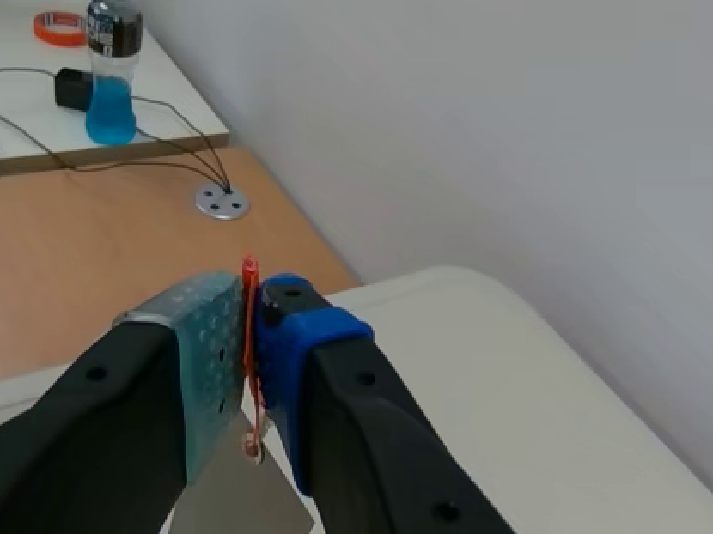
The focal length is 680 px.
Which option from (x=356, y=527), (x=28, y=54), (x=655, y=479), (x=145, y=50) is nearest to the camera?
(x=356, y=527)

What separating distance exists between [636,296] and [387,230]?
31.6 cm

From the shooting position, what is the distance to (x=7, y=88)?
3.140 feet

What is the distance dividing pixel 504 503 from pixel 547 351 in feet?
0.503

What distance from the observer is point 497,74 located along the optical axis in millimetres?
634

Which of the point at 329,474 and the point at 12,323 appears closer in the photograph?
the point at 329,474

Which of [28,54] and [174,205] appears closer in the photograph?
[174,205]

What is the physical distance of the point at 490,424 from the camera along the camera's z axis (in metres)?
0.464

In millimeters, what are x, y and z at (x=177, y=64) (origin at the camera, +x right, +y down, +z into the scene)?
(-311, -351, 1157)

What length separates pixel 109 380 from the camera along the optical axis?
0.278 ft

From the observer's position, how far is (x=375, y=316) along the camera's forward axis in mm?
510

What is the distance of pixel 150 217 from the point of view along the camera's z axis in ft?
2.805

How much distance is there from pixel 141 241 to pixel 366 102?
1.051 feet

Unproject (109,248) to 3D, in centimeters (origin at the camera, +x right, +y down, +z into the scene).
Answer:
(-29.8, -2.3, 79.5)

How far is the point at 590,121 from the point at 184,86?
721 mm

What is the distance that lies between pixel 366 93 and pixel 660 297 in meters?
0.395

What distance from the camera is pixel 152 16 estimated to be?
3.921 feet

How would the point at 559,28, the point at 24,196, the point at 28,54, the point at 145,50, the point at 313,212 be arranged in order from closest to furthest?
the point at 559,28
the point at 24,196
the point at 313,212
the point at 28,54
the point at 145,50

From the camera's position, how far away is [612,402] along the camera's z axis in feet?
1.680

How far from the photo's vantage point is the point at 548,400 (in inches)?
19.50

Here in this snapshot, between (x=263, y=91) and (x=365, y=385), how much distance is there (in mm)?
916

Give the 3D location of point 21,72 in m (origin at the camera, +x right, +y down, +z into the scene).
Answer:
(-0.510, -0.296, 0.997)

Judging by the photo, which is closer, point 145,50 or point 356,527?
point 356,527
